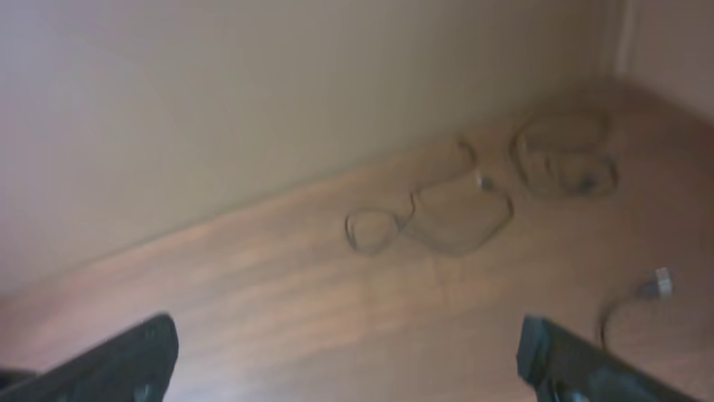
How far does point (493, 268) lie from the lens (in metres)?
0.495

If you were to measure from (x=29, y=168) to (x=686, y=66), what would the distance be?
118.2 centimetres

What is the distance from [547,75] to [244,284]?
702 millimetres

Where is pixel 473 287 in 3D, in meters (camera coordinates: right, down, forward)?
(0.161, 0.118, 0.484)

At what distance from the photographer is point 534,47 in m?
0.680

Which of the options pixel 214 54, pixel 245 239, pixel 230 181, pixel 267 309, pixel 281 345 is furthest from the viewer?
pixel 230 181

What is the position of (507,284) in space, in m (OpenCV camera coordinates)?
(0.201, 0.110, 0.472)

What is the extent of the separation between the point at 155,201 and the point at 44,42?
335mm

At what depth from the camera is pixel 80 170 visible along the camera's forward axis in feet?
2.321

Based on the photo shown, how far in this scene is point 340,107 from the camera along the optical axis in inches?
27.68

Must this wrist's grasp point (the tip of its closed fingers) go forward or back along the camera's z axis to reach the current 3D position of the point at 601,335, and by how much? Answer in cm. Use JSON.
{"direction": "forward", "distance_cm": 29.9}

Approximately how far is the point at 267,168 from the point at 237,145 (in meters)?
0.077

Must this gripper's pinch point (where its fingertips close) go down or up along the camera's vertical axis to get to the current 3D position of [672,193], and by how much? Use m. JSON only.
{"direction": "up", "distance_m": 0.043}

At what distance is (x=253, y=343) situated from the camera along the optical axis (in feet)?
1.728

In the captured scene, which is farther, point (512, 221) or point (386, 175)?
point (386, 175)

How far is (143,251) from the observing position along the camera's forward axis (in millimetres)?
791

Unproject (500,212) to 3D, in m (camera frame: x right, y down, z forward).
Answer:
(0.229, 0.020, 0.564)

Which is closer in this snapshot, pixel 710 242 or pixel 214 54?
pixel 710 242

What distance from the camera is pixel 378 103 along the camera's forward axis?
0.708m

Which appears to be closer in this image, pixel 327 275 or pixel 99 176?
pixel 327 275

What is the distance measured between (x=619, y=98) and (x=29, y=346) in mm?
1204

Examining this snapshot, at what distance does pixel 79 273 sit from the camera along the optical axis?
2.647 ft

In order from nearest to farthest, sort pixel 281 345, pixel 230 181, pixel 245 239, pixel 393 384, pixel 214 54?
pixel 393 384
pixel 281 345
pixel 214 54
pixel 245 239
pixel 230 181

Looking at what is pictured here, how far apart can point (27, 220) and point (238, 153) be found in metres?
0.479

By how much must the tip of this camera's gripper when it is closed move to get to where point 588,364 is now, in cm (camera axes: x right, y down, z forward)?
(4.6, -0.3, -2.5)

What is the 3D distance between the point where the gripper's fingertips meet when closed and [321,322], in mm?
448

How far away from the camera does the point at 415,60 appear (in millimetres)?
666
